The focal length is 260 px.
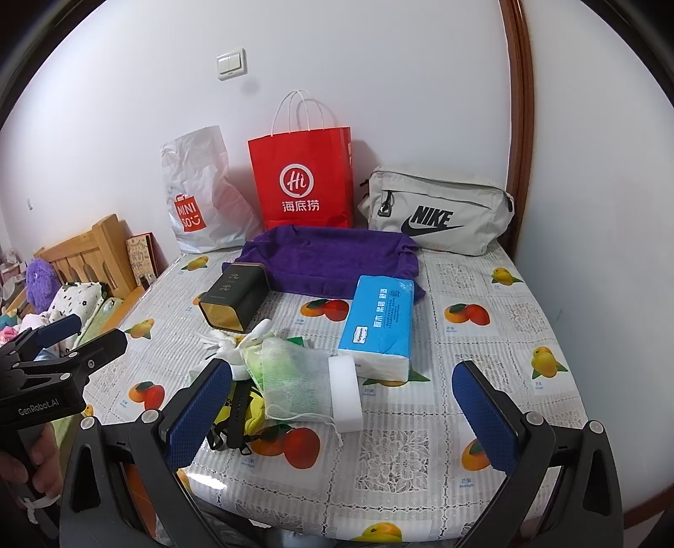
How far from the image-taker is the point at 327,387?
306 mm

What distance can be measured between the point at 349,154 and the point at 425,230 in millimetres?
263

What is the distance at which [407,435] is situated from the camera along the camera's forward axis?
25.9 centimetres

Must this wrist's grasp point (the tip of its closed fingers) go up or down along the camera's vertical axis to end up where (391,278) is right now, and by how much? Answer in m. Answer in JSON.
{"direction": "up", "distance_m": 0.049}

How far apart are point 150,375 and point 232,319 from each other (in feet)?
0.608

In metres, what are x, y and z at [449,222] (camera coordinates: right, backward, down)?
(0.242, -0.538, -0.146)

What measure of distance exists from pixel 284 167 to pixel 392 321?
44.8 cm

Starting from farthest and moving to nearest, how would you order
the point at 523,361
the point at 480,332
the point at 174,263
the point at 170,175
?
the point at 174,263
the point at 170,175
the point at 480,332
the point at 523,361

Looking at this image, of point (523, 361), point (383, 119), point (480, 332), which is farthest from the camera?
point (383, 119)

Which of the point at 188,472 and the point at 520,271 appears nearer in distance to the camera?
the point at 188,472

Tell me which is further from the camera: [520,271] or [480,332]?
[520,271]

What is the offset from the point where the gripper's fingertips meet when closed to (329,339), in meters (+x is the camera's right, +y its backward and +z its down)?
(-0.022, -0.266, 0.044)

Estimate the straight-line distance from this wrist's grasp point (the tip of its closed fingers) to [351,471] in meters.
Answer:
0.191

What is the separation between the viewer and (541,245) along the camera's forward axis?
55.1cm

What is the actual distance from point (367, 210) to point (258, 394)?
50.2 cm

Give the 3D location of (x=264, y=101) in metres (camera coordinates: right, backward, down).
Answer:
(-0.218, -0.561, -0.515)

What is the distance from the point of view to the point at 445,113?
0.549m

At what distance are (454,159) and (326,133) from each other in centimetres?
37.4

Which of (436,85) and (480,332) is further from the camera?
(436,85)

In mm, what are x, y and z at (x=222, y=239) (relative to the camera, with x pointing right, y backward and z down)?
(-314, -617, -123)

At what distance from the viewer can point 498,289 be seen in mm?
458

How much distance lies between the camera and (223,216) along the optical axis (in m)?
0.575

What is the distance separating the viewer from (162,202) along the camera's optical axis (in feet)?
2.443

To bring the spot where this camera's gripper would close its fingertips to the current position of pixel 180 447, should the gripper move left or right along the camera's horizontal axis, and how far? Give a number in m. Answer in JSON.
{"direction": "left", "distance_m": 0.053}

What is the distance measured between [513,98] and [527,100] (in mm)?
45

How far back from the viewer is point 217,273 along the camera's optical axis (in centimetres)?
56.4

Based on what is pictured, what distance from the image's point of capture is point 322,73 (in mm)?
511
